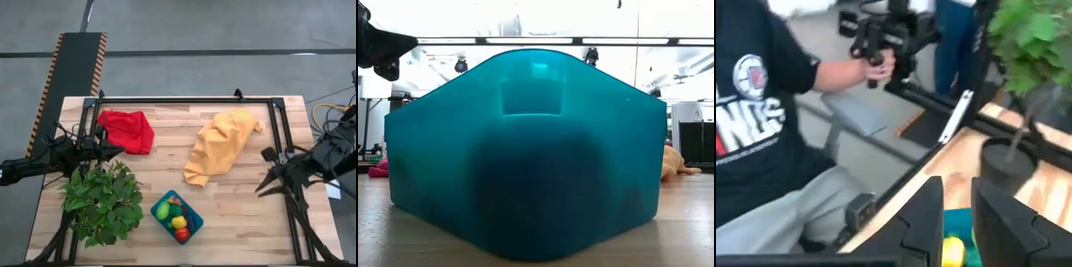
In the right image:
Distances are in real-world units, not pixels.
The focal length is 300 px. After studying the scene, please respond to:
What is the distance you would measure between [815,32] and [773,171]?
337.9 cm

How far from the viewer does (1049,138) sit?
0.796 metres

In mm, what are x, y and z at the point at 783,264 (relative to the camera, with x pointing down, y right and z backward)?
(15, -13, -37)

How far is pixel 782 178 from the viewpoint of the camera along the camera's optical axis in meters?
0.815

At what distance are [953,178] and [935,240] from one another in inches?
23.67

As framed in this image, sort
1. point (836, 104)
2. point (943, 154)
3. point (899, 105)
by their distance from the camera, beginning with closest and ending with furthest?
point (943, 154)
point (836, 104)
point (899, 105)

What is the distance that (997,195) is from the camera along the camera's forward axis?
85 mm

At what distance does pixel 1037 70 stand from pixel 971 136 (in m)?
0.395

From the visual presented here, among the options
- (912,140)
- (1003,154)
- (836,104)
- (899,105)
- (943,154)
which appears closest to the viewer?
(1003,154)

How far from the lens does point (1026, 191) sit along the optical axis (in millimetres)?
632

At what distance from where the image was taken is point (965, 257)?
45.7 cm

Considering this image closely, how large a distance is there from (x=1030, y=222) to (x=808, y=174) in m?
0.877

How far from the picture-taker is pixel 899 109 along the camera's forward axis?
2.512 meters

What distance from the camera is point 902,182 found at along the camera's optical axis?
0.629 meters

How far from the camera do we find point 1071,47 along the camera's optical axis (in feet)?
1.123

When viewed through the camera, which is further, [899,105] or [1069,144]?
[899,105]

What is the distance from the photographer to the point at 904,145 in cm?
212.7

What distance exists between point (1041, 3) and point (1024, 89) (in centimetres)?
11.4

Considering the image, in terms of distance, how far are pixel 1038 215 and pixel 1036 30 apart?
0.341m

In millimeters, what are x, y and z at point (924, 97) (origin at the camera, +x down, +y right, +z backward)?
(-108, 96, -905)

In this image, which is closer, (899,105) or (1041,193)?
(1041,193)

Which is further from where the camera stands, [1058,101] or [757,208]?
[757,208]

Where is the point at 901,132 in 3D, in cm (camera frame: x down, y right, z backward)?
(-0.7, 6.6, -224.1)
